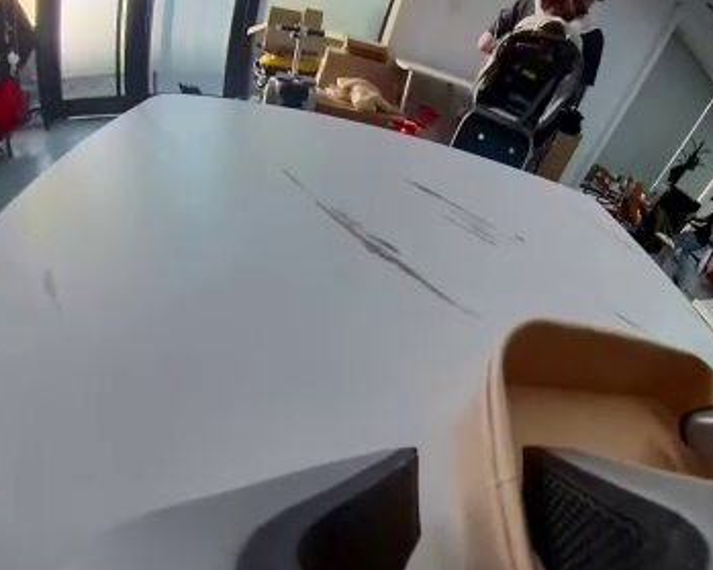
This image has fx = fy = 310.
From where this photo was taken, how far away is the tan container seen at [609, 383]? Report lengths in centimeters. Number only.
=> 10.9
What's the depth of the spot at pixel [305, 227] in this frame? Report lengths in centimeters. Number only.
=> 20.7
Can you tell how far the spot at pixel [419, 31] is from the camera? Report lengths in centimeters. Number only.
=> 168.9
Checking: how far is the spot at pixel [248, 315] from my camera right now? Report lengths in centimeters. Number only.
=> 15.3
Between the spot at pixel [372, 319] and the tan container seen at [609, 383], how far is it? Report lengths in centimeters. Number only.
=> 12.5
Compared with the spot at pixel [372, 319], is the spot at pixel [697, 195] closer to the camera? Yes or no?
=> no
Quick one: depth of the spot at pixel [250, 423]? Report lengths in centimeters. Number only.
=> 11.7
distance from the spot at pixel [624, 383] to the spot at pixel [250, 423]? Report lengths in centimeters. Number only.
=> 17.0
